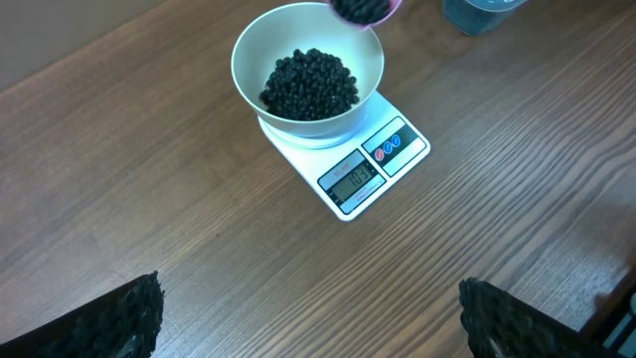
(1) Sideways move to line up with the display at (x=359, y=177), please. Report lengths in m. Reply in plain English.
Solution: To be in line with the display at (x=359, y=177), the fingertips should slide 0.048 meters to the right.
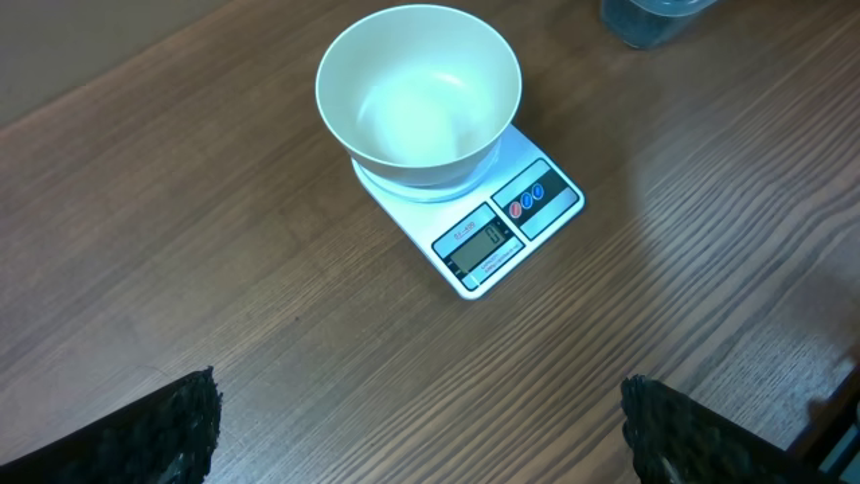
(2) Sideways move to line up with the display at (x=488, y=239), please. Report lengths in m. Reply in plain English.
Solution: To be in line with the display at (x=488, y=239), the fingertips should slide 0.052 meters to the right.
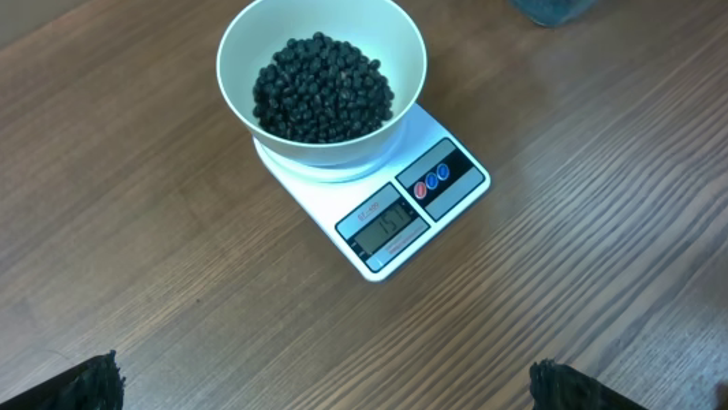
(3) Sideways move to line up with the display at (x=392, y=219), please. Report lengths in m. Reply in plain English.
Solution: To be in line with the display at (x=392, y=219), the fingertips should slide 0.048 meters to the right.
